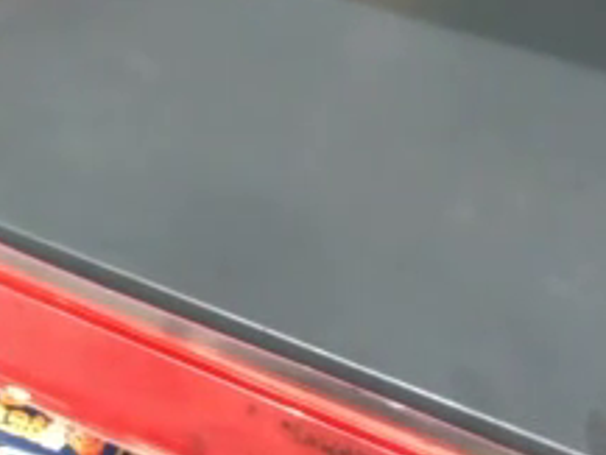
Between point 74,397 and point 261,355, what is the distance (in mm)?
62

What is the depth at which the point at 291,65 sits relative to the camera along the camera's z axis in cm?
33.7

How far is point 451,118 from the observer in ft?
1.059

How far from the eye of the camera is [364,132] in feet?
1.042

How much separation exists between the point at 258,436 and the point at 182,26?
0.168m

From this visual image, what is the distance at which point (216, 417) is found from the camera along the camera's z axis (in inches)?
9.87

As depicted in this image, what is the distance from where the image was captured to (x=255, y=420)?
0.246 meters

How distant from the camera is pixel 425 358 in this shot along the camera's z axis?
0.262 m

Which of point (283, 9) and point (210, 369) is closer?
point (210, 369)

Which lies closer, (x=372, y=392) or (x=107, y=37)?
(x=372, y=392)

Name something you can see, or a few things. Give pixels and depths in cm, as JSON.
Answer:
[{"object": "grey shelf board", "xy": [506, 154], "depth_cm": 31.4}]

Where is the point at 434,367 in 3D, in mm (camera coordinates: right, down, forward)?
(37, 40, 260)

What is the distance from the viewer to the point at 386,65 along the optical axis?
33.9 cm

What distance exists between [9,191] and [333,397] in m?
0.130

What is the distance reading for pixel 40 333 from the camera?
266mm

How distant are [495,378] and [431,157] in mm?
86

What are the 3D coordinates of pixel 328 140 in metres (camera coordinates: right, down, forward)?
(0.009, -0.029, 0.314)
